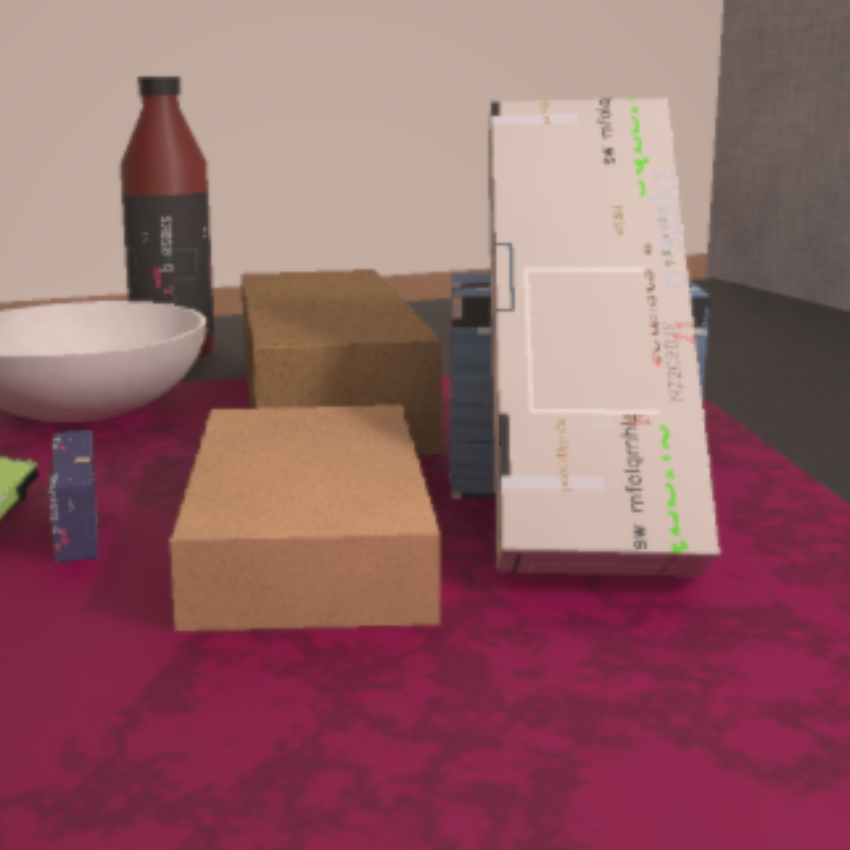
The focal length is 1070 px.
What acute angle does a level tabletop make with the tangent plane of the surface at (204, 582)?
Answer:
90 degrees
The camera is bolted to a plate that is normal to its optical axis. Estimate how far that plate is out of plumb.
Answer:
17 degrees
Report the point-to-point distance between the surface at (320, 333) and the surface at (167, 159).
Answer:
0.241 m
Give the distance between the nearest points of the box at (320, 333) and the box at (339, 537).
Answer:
0.018 m
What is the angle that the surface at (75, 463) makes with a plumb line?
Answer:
90 degrees
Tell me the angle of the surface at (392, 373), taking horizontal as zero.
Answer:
90 degrees
